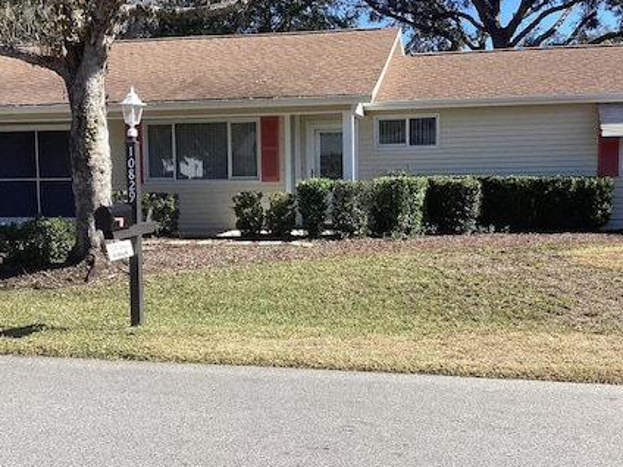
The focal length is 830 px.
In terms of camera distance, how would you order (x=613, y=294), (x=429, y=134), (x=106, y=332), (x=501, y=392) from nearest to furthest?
(x=501, y=392) → (x=106, y=332) → (x=613, y=294) → (x=429, y=134)

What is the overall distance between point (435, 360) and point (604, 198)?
893 cm

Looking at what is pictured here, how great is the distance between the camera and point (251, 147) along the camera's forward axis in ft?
54.1

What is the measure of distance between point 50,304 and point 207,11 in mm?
4756

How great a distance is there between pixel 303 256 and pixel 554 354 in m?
5.44

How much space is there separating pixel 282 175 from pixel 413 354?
9208 millimetres

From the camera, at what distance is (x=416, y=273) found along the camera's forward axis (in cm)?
1076

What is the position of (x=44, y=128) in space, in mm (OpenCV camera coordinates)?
(-5613, -2211, 17237)

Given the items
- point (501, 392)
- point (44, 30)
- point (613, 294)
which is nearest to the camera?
point (501, 392)

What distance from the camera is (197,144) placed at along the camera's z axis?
16.7 meters

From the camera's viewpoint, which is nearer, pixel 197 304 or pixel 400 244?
pixel 197 304

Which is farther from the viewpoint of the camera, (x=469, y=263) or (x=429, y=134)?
(x=429, y=134)

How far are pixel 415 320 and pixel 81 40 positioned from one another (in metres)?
6.02

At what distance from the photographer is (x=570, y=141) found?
16.4 meters

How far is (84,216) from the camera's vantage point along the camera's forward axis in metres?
11.6

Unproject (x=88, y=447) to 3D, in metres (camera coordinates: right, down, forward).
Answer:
(-1.35, 1.29, 4.95)

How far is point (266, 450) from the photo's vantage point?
4.93 metres

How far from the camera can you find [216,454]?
4838 mm

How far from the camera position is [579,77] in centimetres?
1708

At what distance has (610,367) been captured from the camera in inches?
273

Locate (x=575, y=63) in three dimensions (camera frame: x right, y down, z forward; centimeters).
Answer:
(570, -368, 1827)

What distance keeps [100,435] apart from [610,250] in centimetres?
904

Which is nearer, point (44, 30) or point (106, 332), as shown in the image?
point (106, 332)
